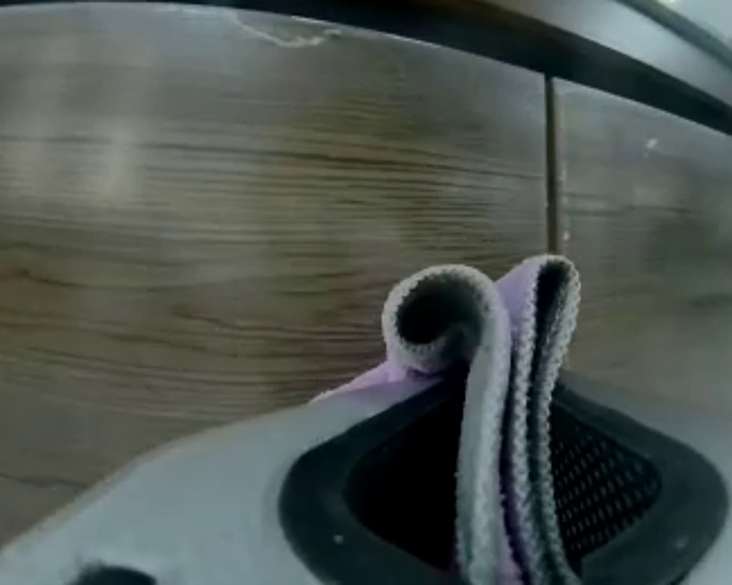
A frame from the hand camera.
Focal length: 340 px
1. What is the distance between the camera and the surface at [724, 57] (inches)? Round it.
about 5 inches
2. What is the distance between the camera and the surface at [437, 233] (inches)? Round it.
about 5 inches
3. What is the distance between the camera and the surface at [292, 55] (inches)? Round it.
about 5 inches
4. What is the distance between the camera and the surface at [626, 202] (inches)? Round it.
about 5 inches
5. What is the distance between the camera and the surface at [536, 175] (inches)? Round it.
about 5 inches
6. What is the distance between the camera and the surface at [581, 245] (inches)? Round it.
about 5 inches
